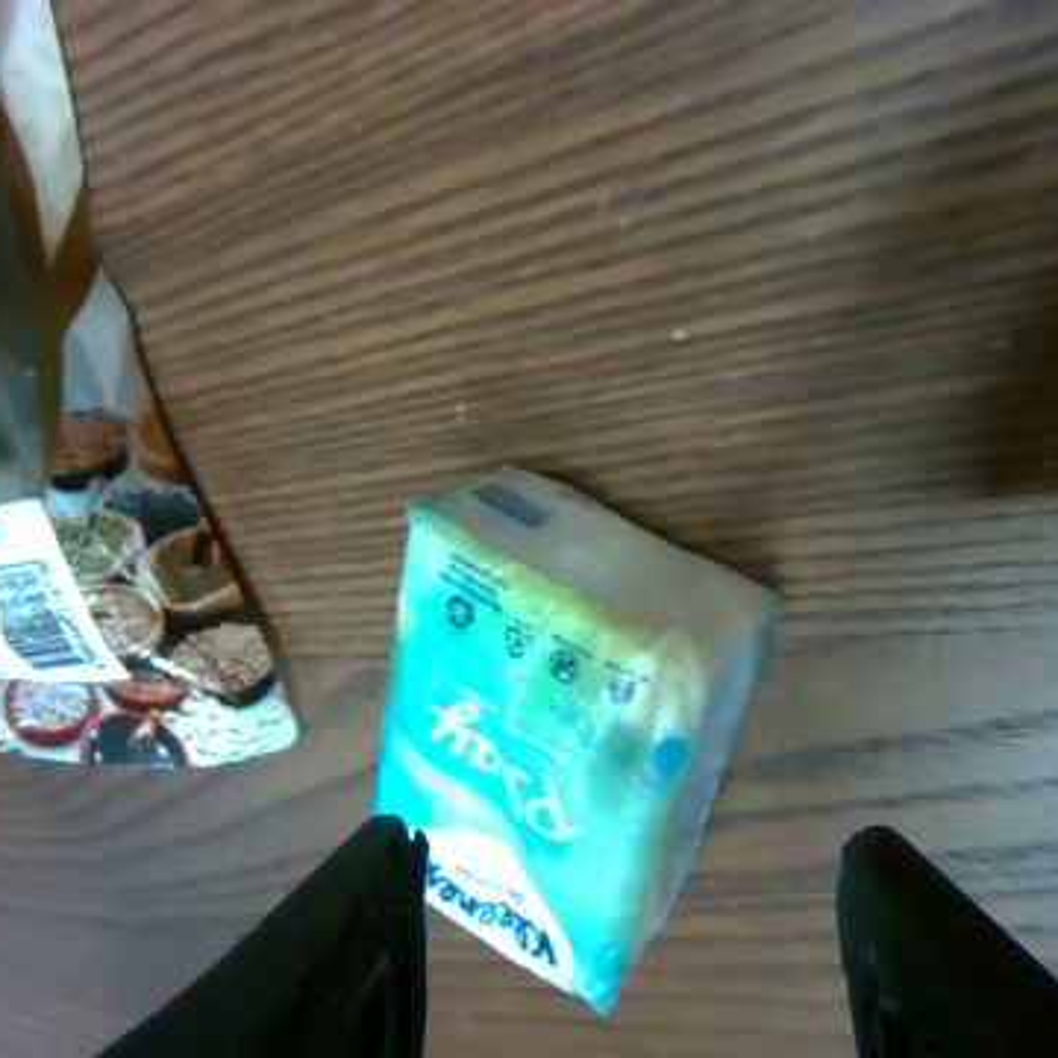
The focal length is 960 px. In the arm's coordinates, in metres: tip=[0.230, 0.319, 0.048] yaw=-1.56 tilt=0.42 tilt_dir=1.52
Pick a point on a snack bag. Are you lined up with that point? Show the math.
Snack bag: at (580, 648)
Where the gripper would land: (811, 626)
Error right in the picture: about -0.024 m
Error up in the picture: about 0.005 m (measured in the arm's xy plane; from this camera angle, the point appears below the landing spot)
Picture right, in the arm's axes = (cos(yaw), sin(yaw)) = (cos(-1.56), sin(-1.56)) = (0.011, -1.000)
Picture up, in the arm's axes = (-sin(yaw), cos(yaw)) = (1.000, 0.011)
Move = error right * picture right + error up * picture up = -0.024 * (0.011, -1.000) + 0.005 * (1.000, 0.011) = (0.005, 0.024) m
New position = tip + move = (0.230, 0.319) + (0.005, 0.024) = (0.235, 0.343) m
Length of the move = sqrt(0.005^2 + 0.024^2) = 0.025 m
Lined up (within 0.02 m)? 0.025 >= 0.02, so no
